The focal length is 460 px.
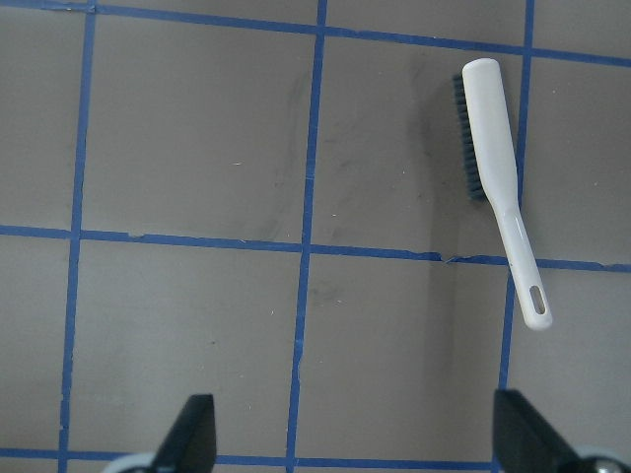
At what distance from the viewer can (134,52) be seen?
1.578 ft

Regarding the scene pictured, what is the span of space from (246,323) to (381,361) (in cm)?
15.5

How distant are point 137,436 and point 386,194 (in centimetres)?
37.7

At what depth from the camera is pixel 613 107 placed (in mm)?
523

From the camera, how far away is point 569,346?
1.730 ft

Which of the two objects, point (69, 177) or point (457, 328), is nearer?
point (69, 177)

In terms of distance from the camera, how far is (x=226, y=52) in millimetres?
488

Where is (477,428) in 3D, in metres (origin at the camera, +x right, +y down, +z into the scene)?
(0.184, 0.217, 0.522)

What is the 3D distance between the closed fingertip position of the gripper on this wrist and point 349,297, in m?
0.346

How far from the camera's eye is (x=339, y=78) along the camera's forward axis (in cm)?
49.8

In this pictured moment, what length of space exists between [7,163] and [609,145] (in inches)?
26.02

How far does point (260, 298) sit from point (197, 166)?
0.517 ft

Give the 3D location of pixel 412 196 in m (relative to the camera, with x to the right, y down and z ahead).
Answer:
(0.106, -0.046, 0.508)

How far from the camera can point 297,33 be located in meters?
0.494

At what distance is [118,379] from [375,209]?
1.090 ft

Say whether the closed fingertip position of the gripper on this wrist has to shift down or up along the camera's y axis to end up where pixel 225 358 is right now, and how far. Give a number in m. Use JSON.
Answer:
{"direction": "down", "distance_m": 0.073}

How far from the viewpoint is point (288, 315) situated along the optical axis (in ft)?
1.645

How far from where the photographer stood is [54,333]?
1.585ft

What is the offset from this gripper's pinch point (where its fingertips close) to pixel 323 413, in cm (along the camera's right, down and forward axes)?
(-0.4, 13.7, 34.7)

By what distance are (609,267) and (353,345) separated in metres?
0.311

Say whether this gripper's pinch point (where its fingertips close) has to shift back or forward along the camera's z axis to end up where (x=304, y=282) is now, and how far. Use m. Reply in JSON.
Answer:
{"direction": "forward", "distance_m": 0.341}

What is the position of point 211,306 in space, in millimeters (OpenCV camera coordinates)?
(-114, 75, 495)

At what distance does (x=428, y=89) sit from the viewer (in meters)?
0.506
